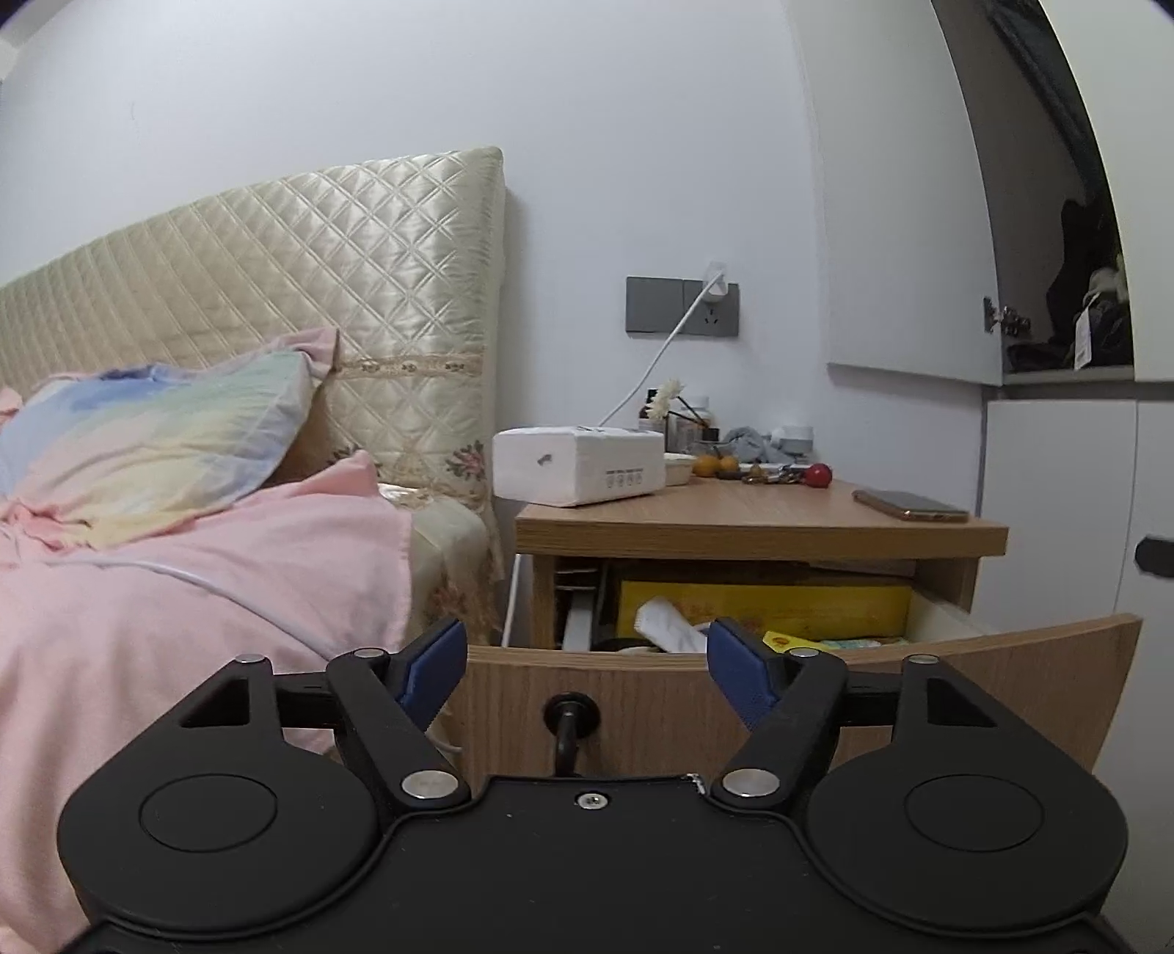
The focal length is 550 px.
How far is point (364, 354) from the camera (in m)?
0.663
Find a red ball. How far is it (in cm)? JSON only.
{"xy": [817, 475], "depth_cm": 61.2}
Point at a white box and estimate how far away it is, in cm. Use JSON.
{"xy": [540, 465], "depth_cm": 42.2}
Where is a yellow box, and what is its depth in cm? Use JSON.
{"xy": [837, 607], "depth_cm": 43.4}
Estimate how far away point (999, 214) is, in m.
0.714
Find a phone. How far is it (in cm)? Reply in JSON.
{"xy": [902, 505], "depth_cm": 41.6}
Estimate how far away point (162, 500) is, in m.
0.355
